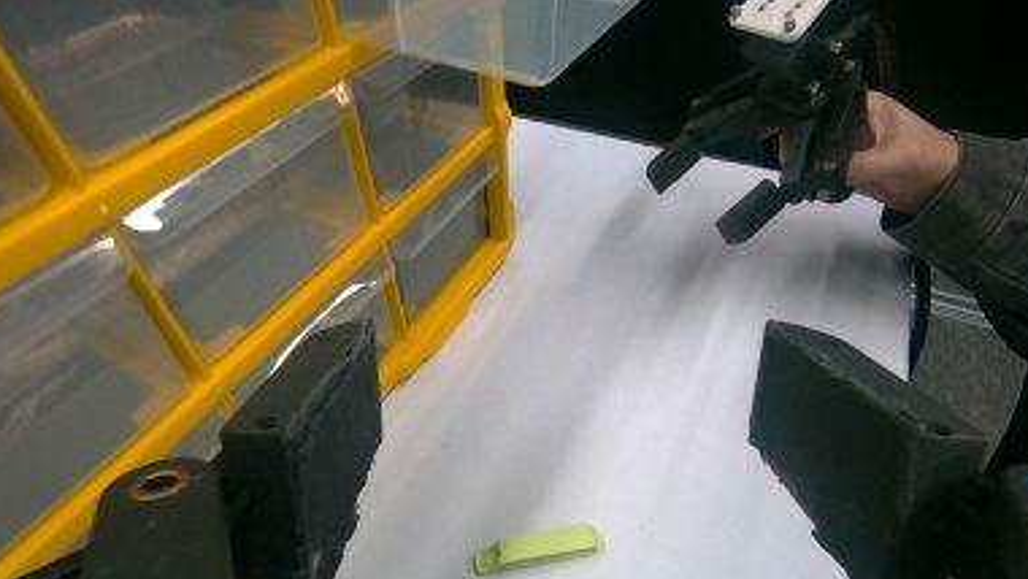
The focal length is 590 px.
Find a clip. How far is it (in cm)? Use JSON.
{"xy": [539, 550], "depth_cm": 31.0}
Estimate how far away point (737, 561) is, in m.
0.316
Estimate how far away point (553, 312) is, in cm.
44.2
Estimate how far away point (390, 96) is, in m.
0.302
